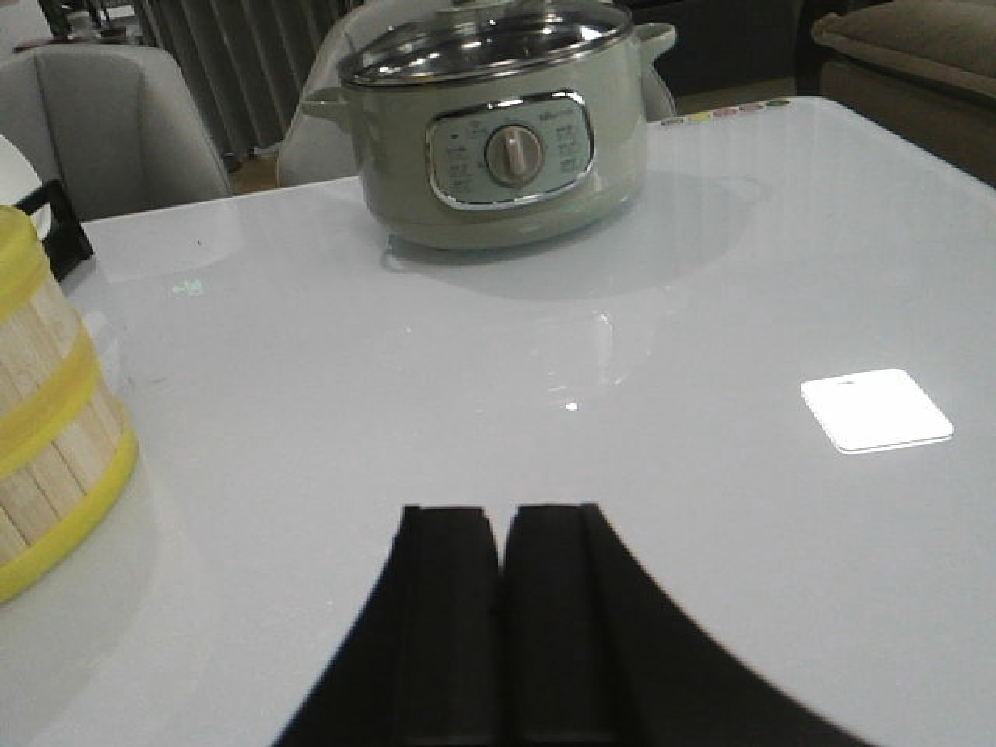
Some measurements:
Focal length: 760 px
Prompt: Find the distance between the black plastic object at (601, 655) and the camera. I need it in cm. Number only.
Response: 8.6

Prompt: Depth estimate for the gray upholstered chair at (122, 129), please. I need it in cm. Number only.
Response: 96.4

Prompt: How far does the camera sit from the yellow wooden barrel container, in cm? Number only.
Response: 39.2

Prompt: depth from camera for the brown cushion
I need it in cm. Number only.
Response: 127.0

